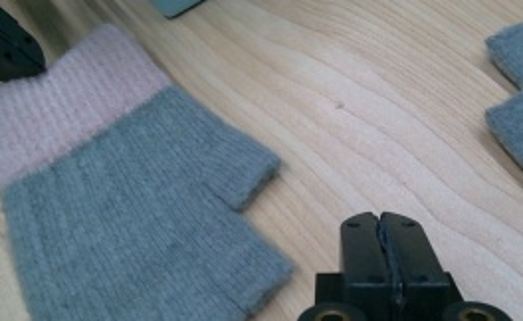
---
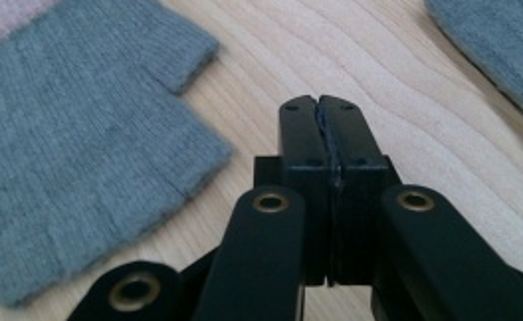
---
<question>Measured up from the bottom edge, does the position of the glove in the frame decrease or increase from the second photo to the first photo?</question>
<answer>Decrease.</answer>
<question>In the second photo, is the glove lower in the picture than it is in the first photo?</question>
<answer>No.</answer>
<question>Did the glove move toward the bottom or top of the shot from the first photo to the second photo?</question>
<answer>Top.</answer>
